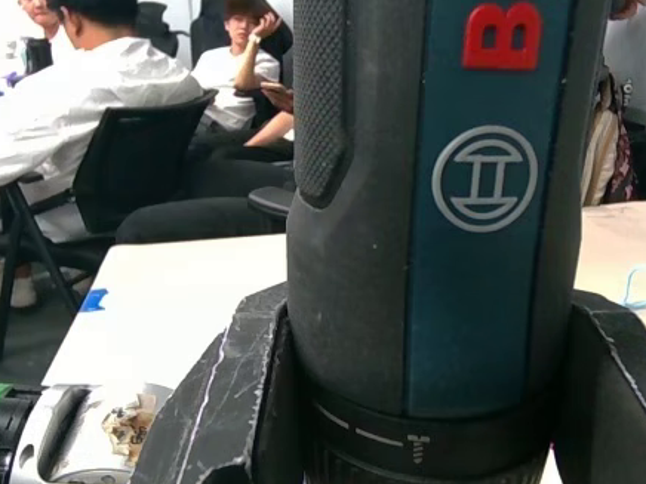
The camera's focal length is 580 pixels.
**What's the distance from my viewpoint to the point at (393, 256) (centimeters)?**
About 6.3 centimetres.

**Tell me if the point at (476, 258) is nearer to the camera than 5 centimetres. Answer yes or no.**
No.

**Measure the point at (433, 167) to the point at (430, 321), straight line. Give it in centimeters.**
About 1.7 centimetres.

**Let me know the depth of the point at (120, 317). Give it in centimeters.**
About 50.1 centimetres.

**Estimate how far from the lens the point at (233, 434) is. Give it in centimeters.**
About 6.1 centimetres.

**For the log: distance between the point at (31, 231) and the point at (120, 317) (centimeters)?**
About 112.3 centimetres.

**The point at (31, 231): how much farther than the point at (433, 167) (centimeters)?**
About 142.4 centimetres.

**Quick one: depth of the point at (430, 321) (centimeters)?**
About 6.4 centimetres.

